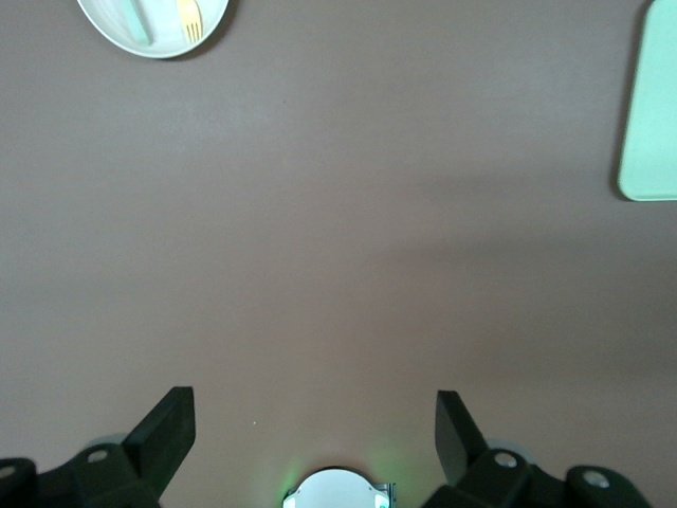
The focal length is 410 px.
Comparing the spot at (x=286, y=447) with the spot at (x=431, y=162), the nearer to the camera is the spot at (x=431, y=162).
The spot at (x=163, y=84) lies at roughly 54.2 cm from the camera.
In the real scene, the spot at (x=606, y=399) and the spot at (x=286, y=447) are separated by 53.5 cm, point to point.
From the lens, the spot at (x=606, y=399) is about 66.3 cm away.
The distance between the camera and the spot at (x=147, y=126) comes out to 55.6 cm.
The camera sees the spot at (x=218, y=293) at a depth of 61.9 cm.
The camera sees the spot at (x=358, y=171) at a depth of 57.1 cm.
